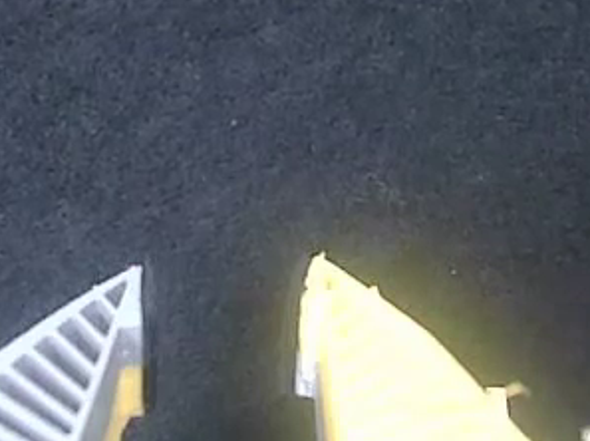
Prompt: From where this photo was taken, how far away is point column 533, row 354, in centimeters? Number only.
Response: 18

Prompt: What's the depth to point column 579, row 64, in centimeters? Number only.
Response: 19

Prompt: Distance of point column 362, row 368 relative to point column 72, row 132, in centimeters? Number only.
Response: 8

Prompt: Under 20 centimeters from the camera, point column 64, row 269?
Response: yes

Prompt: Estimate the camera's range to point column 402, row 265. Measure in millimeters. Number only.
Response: 179

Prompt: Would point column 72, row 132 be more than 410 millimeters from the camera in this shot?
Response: no

